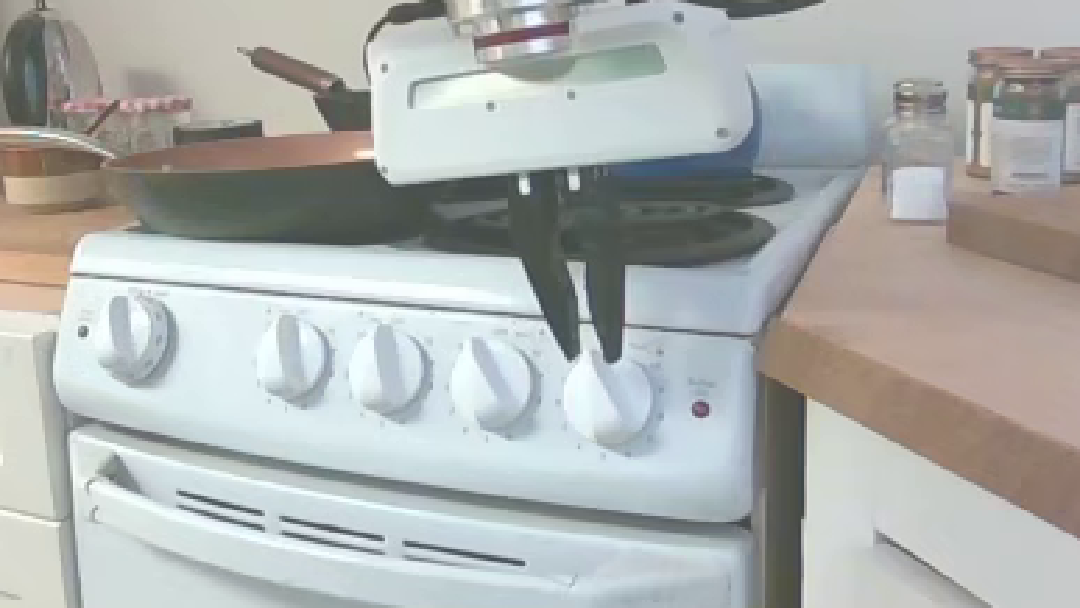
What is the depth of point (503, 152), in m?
0.56
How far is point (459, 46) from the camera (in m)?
0.56
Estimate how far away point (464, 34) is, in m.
0.56
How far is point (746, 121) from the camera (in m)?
0.51
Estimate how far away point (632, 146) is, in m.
0.52
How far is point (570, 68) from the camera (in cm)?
53.4
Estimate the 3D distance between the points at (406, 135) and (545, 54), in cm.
9.3
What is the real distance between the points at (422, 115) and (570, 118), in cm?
8.5
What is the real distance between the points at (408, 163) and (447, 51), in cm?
6.5
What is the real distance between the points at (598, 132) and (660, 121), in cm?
3.1
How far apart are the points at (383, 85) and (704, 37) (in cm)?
17.7
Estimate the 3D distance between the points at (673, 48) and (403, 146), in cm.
15.8
